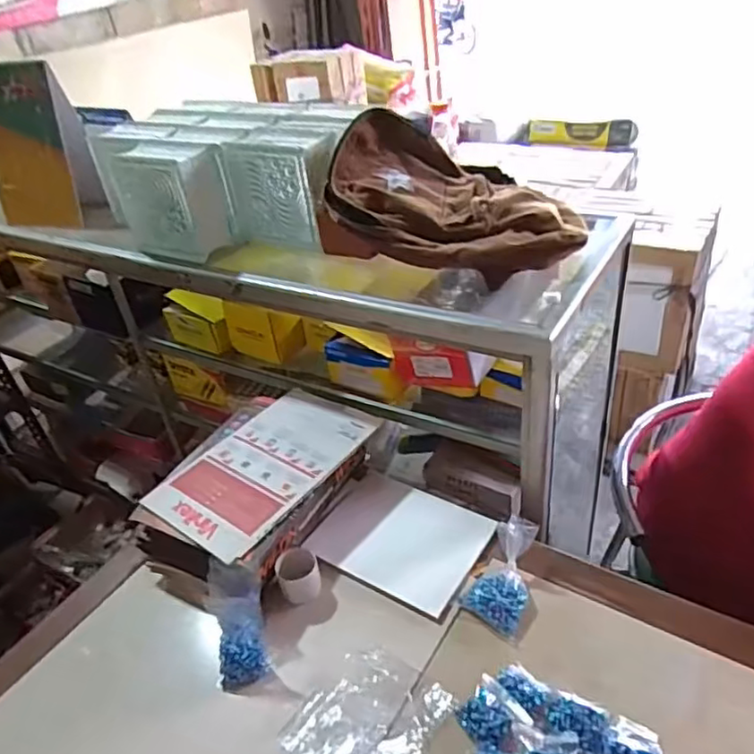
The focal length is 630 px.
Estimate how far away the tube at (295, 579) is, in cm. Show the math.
Opposite edges: (298, 547), (298, 605)
Actual span ~ 8.4 cm
Span in the image = 605 - 547 = 58 px
Distance from the camera = focal length * actual span / span in the image = 630 * 8.4 / 58 = 91.2 cm
